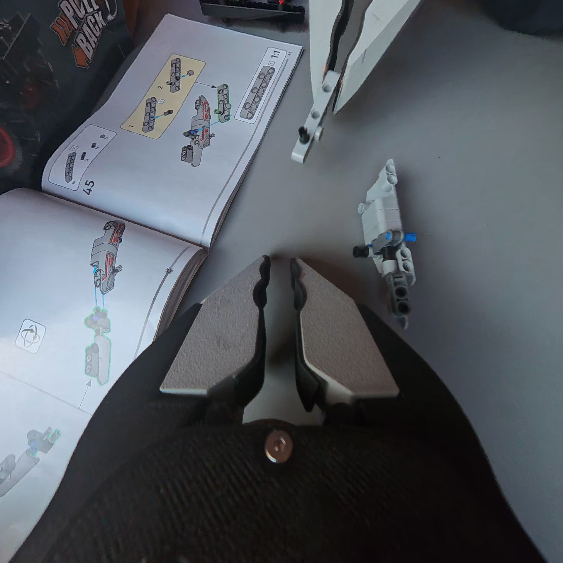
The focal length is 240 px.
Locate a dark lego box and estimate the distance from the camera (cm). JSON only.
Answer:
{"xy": [45, 76], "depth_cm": 15.0}

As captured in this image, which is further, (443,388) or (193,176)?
(193,176)

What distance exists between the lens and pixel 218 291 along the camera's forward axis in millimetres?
102

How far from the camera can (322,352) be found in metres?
0.075

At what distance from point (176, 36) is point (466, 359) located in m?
0.335

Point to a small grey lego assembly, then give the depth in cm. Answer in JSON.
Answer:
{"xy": [385, 240], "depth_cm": 13.3}

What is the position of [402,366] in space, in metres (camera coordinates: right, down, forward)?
(0.036, 0.025, 0.071)

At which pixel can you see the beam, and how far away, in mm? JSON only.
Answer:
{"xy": [310, 127], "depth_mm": 140}

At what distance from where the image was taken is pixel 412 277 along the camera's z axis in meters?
0.134

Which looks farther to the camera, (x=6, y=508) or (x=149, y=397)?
(x=6, y=508)

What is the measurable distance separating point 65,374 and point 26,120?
15.8cm

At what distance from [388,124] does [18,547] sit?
340 mm

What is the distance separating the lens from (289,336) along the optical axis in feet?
0.477

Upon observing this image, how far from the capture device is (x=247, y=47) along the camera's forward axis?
20.2 cm

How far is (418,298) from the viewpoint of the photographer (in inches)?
5.99

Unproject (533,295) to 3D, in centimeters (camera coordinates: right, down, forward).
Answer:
(16.3, 0.9, 15.3)

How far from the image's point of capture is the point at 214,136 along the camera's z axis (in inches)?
7.07

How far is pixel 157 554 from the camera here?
0.122ft

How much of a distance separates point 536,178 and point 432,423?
221 mm

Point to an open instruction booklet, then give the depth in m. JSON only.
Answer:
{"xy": [146, 170], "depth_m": 0.166}

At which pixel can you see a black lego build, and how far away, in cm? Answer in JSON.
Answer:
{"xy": [252, 9], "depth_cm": 19.3}
